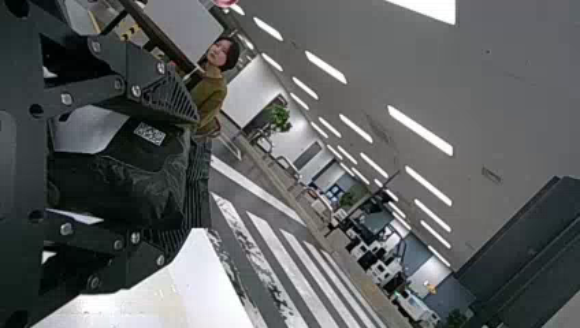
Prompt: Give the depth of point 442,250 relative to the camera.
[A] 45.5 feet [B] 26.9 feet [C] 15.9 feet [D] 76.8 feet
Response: B

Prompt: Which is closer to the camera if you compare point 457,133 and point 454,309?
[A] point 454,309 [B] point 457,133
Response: B

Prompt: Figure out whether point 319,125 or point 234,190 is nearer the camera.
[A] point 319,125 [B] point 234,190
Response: B

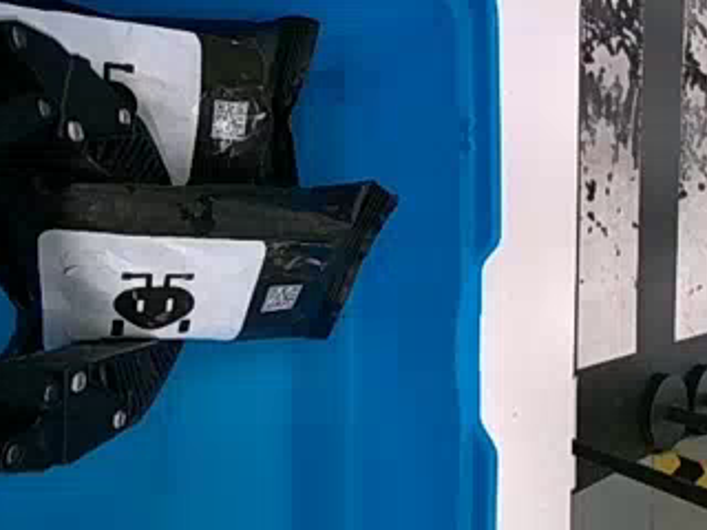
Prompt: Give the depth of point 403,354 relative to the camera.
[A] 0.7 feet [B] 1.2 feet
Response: A

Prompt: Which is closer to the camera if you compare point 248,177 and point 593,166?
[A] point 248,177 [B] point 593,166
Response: A

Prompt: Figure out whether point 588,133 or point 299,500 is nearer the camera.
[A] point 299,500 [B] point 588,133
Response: A

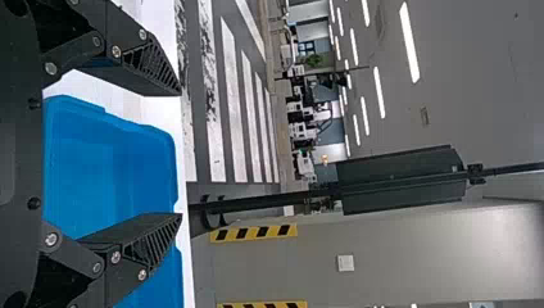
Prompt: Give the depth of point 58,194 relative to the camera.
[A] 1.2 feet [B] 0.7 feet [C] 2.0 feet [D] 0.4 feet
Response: A

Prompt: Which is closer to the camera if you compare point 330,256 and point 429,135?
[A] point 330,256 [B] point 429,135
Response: A

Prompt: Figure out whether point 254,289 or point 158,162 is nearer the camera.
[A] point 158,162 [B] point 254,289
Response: A

